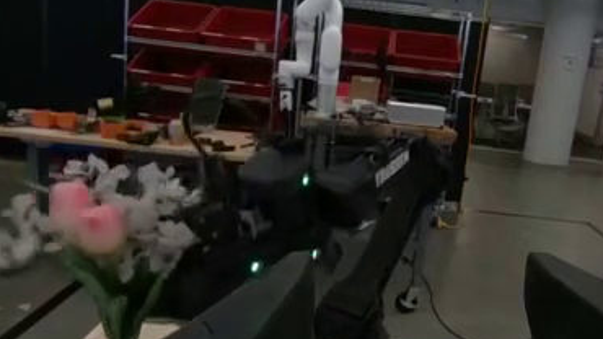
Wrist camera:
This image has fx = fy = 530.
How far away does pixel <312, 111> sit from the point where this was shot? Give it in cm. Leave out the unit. 276
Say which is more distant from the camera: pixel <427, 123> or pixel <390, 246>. pixel <427, 123>
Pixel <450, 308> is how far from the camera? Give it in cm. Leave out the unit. 278
